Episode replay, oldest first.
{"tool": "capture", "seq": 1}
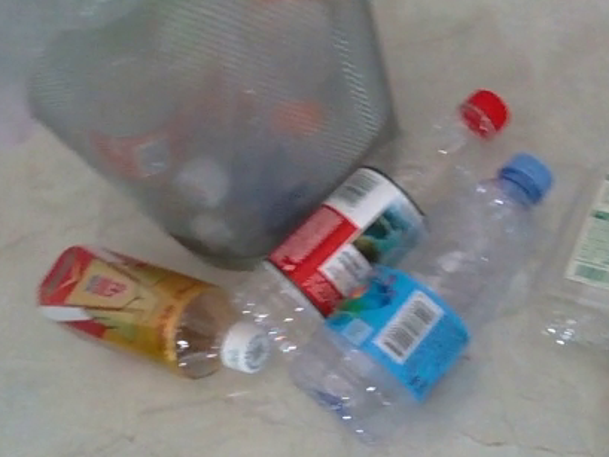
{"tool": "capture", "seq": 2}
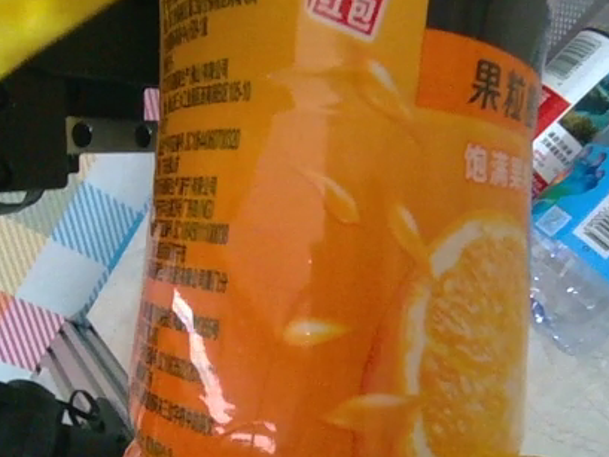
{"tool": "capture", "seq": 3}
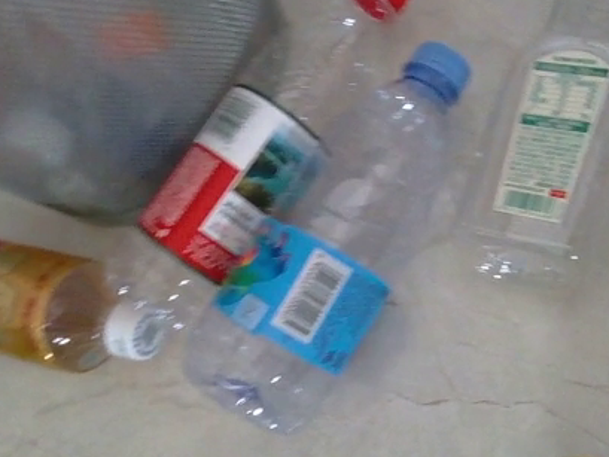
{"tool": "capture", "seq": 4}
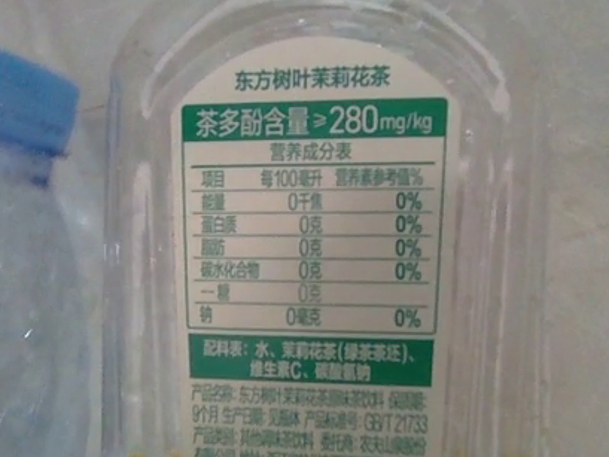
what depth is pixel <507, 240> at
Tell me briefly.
It's roughly 13.0 cm from the lens.
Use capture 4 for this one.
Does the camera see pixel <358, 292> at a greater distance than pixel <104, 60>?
No
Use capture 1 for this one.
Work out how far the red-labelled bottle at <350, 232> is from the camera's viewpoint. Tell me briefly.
35.9 cm from the camera.
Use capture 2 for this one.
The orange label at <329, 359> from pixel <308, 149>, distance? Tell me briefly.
I get 2.2 cm.
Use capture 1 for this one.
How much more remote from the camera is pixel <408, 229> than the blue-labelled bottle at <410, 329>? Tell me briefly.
Pixel <408, 229> sits 6.6 cm further back.
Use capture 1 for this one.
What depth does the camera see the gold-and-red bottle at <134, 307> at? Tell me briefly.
Close to 38.1 cm.
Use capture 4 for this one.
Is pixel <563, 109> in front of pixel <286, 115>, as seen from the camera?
No
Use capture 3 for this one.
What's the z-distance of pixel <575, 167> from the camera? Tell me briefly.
About 22.9 cm.
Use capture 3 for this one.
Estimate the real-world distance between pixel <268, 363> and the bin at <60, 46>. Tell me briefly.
~16.4 cm
